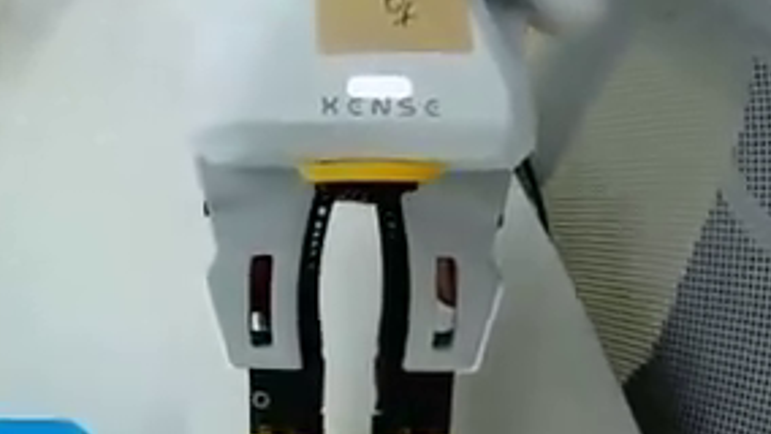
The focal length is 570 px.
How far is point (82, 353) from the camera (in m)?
0.265
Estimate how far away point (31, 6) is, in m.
0.619
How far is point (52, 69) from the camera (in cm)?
48.6
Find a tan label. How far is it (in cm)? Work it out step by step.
Pixel: (373, 12)
Opposite edges: (318, 10), (468, 10)
Size in the image = 468 - 318 = 150 px
Physical size ≈ 2.5 cm
Depth = focal length * physical size / size in the image = 570 * 2.5 / 150 = 9.5 cm
